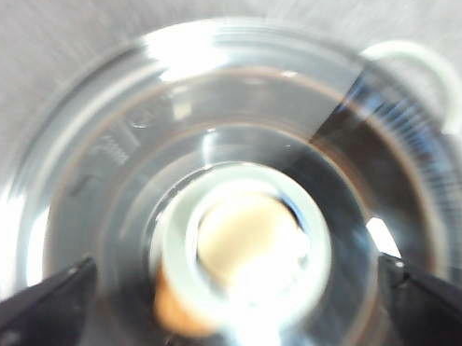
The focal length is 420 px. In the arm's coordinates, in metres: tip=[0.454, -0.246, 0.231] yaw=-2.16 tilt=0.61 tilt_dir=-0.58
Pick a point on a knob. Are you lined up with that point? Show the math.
Knob: pixel (245, 247)
Where the gripper would land if lowered vertically: (238, 271)
Error right in the image ≈ 0.003 m
Error up in the image ≈ 0.009 m
Image right, in the arm's axes = (cos(yaw), sin(yaw)) = (cos(-2.16), sin(-2.16)) = (-0.556, -0.831)
Image up, in the arm's axes = (-sin(yaw), cos(yaw)) = (0.831, -0.556)
Move = error right × image right + error up × image up = 0.003 × (-0.556, -0.831) + 0.009 × (0.831, -0.556) = (0.006, -0.007) m
Target = tip + move = (0.454, -0.246) + (0.006, -0.007) = (0.460, -0.253) m
Distance to move = √(0.006² + (-0.007)²) = 0.009 m
Lined up (within 0.02 m)? 0.009 < 0.02, so yes
